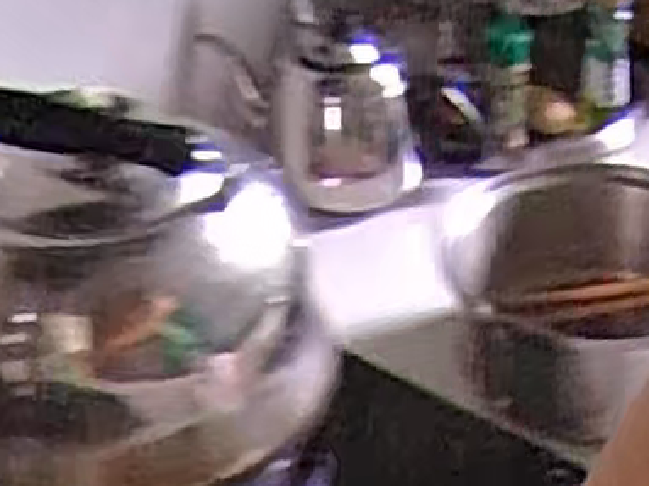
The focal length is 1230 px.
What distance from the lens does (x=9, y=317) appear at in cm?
63.6

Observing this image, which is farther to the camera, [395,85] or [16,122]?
[395,85]

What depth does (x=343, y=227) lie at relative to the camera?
1.04 metres

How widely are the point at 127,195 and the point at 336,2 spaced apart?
0.67 metres

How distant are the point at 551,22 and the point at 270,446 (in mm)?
582

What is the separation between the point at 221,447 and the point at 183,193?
133 mm

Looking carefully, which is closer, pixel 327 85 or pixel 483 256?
pixel 483 256

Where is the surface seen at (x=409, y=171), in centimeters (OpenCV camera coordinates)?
(7.6, -6.4, 110.2)

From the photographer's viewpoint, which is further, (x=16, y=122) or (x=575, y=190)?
(x=575, y=190)

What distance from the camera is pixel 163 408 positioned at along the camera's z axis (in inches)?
25.66

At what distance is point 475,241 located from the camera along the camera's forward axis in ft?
2.88

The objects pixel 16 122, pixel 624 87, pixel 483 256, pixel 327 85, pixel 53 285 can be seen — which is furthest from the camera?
pixel 624 87

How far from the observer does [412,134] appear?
3.559ft

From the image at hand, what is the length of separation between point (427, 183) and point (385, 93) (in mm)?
95

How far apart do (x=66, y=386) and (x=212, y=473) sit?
87 mm

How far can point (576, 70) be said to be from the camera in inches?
44.20

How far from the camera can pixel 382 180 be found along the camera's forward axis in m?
1.09

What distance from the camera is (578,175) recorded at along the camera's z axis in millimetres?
910

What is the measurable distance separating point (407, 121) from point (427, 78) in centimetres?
4.1

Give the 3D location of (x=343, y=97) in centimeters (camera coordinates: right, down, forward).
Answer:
(1.6, -12.3, 104.2)

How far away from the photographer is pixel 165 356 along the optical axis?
65.4 cm

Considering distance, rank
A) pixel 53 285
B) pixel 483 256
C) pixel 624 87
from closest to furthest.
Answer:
pixel 53 285 → pixel 483 256 → pixel 624 87

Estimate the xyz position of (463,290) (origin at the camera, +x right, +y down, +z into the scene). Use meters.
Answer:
(0.099, 0.034, 0.875)
